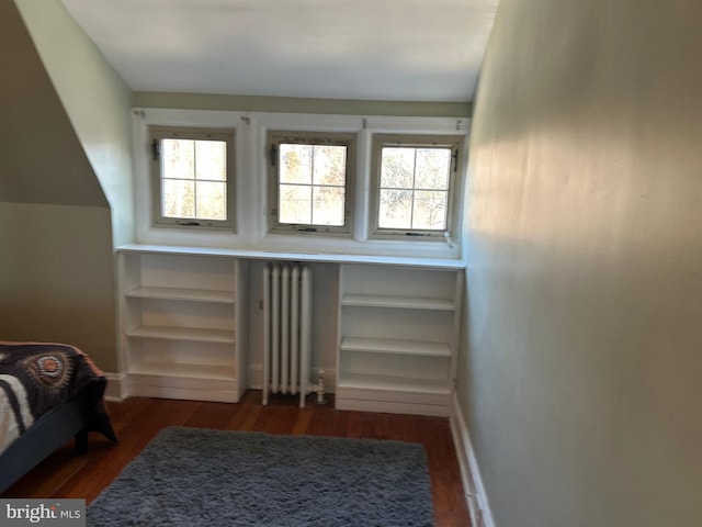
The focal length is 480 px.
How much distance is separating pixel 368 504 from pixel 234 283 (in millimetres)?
1675

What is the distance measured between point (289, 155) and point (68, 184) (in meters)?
1.37

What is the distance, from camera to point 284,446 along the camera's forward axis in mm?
2715

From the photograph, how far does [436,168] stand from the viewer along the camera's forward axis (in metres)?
3.24

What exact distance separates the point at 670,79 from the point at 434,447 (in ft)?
7.99

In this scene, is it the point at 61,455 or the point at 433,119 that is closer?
the point at 61,455

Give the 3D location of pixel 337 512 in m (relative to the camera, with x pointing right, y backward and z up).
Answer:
(-0.06, -2.20, -1.14)

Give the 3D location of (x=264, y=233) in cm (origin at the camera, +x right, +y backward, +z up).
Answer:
(-60, -336, 21)

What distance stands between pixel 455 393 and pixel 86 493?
82.0 inches

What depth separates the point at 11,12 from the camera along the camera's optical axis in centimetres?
225

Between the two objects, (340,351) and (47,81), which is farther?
(340,351)

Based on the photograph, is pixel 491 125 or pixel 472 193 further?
pixel 472 193

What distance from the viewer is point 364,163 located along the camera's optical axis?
10.5 feet

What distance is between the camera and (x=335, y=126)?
317cm

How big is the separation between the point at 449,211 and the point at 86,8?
94.3 inches

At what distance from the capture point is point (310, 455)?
2.64 meters

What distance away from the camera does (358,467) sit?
8.36ft

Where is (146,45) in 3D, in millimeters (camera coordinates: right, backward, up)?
(-1182, -2770, 1258)

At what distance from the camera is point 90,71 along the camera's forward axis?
9.09 feet

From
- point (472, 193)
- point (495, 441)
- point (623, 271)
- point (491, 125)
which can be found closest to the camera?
point (623, 271)

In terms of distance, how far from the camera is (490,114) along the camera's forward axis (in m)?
2.34

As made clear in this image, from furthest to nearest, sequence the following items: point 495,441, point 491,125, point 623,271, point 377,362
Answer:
point 377,362 → point 491,125 → point 495,441 → point 623,271

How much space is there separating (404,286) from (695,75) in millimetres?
2616
